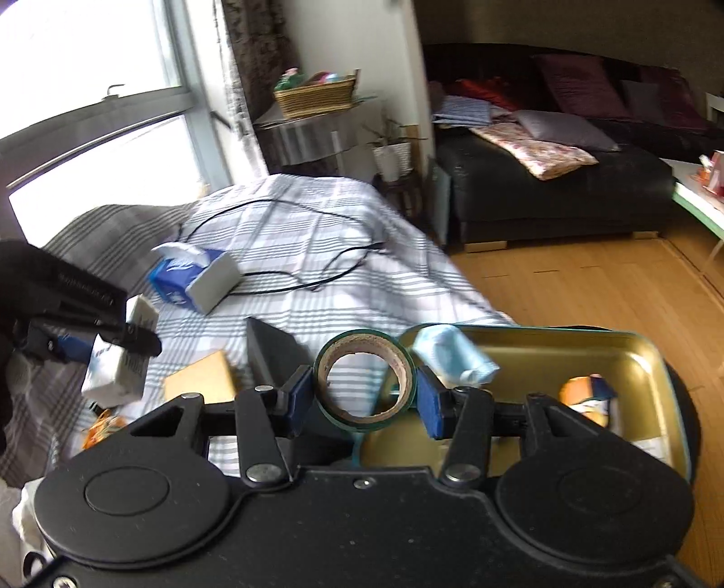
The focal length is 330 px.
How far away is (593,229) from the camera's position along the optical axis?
3.544 feet

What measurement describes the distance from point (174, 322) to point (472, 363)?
17.50 inches

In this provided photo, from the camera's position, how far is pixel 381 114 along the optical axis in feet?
3.908

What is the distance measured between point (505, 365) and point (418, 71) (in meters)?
1.208

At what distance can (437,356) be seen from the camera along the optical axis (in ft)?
0.971

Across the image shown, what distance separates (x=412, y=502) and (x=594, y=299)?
3.642 feet

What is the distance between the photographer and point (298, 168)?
3.516 feet

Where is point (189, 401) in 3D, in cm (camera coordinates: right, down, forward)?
(-4.9, 3.0, 8.3)

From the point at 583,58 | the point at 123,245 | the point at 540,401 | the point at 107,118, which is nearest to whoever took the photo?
the point at 540,401

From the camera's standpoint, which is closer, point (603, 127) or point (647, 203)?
point (647, 203)

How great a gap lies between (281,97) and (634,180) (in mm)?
1267

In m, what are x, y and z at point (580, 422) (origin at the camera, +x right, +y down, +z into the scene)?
(0.054, 0.032, 0.069)

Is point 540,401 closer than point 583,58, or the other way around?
point 540,401

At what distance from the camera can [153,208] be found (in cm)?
70.5

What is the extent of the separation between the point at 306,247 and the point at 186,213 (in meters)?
0.477

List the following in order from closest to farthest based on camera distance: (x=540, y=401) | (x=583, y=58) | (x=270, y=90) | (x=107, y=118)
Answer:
(x=540, y=401) < (x=107, y=118) < (x=270, y=90) < (x=583, y=58)

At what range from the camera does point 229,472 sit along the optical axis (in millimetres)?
266

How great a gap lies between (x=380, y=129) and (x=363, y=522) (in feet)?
4.473

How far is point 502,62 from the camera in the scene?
1.823 meters

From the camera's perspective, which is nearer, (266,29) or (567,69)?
(266,29)

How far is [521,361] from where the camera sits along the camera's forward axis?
332 millimetres

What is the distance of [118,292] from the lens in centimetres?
14.2

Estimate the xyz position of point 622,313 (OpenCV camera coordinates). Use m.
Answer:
(0.796, 0.056, 0.823)
